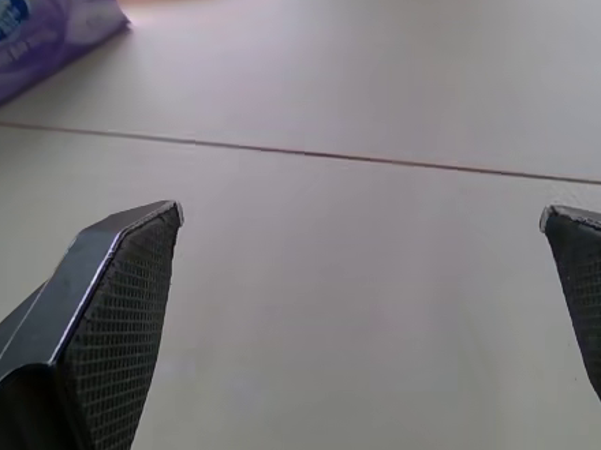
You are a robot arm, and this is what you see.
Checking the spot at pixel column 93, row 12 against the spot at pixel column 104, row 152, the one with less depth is the spot at pixel column 104, row 152.
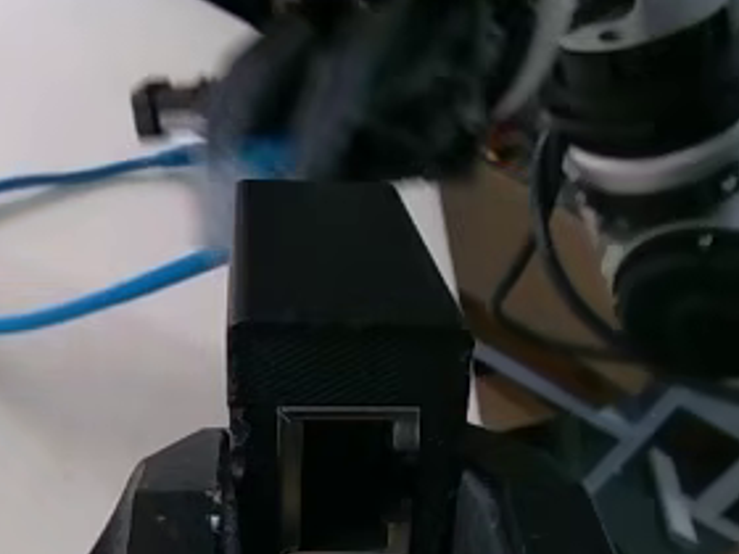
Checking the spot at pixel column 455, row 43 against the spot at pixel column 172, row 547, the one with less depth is the spot at pixel column 172, row 547.
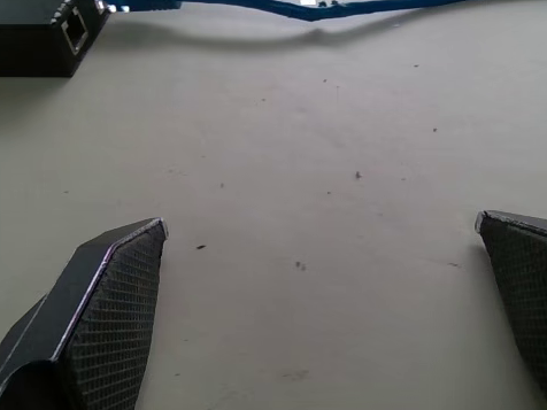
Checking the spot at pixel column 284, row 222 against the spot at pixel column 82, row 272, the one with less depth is the spot at pixel column 82, row 272.
